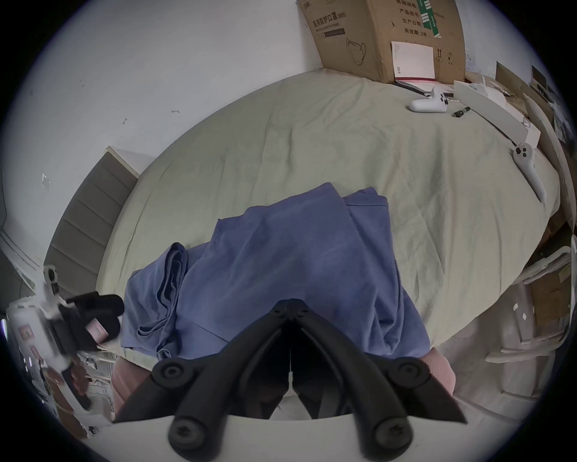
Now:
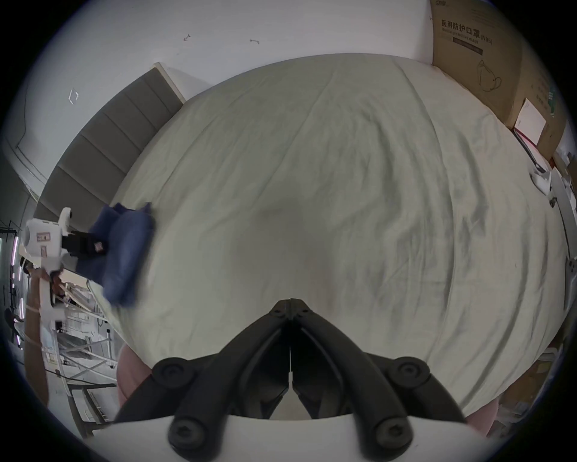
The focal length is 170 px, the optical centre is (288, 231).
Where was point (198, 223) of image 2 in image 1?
[144, 259]
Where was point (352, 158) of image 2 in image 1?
[204, 193]
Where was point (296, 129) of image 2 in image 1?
[186, 186]
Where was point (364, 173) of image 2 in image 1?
[207, 200]
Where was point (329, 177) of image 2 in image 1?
[192, 210]
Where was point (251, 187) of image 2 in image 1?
[163, 230]
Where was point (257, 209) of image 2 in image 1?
[164, 241]
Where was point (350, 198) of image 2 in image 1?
[198, 217]
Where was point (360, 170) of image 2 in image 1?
[205, 199]
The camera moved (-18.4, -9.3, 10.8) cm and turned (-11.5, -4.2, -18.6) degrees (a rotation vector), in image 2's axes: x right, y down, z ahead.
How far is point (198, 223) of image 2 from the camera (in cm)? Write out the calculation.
Match in image 1: (144, 259)
Lens distortion: too large to triangulate
Depth by eye ≈ 21.4 cm
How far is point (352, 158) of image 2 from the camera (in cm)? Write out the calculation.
Match in image 1: (204, 193)
Lens distortion: too large to triangulate
Depth by eye ≈ 19.0 cm
